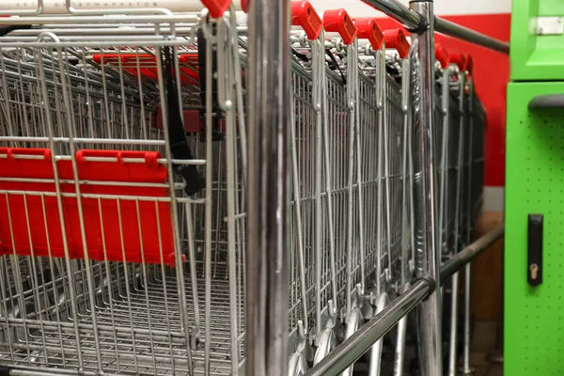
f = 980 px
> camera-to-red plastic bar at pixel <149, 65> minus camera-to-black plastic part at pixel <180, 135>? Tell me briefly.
Roughly 0.9 feet farther from the camera.
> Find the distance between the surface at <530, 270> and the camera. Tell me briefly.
The camera is 6.7 feet from the surface at <530, 270>.
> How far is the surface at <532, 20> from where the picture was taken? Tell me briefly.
Looks like 6.7 feet.
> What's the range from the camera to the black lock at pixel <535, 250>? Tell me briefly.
About 6.6 feet from the camera.
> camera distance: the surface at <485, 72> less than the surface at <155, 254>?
no
